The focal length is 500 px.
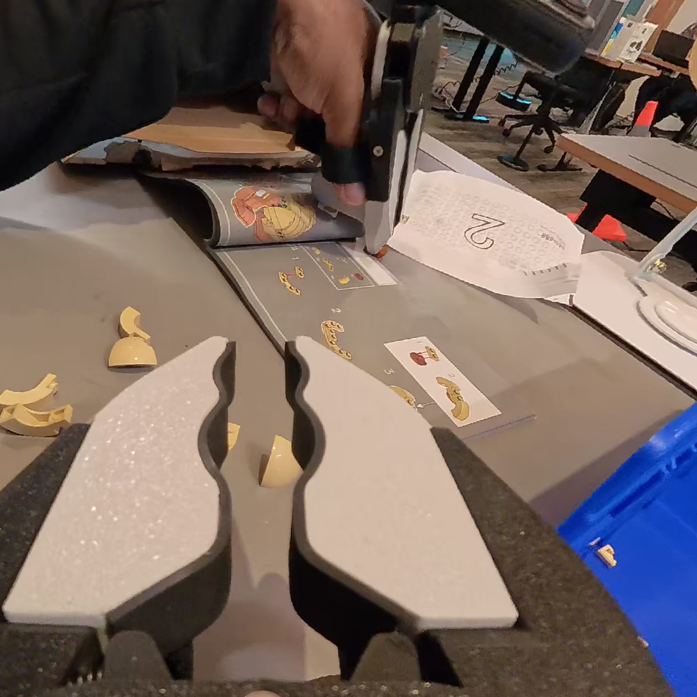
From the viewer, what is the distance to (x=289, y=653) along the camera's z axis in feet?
0.52

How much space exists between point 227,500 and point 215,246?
26.7cm

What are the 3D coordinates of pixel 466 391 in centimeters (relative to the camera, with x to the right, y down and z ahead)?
(6.4, 2.6, 30.2)

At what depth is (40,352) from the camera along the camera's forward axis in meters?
0.21

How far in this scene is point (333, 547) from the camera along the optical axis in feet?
0.23

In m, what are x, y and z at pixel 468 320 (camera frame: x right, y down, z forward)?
(0.078, -0.017, 0.367)

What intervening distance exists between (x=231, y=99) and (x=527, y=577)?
2.037ft

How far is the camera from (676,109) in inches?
208.18

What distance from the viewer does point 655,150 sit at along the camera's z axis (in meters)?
1.92

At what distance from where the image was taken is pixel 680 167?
1.80 meters

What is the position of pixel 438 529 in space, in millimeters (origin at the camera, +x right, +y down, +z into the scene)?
(13, 28, 77)

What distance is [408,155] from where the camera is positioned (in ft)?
1.18

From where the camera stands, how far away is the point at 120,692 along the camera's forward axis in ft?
0.15

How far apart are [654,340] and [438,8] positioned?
287mm

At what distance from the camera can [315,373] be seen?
11.1cm
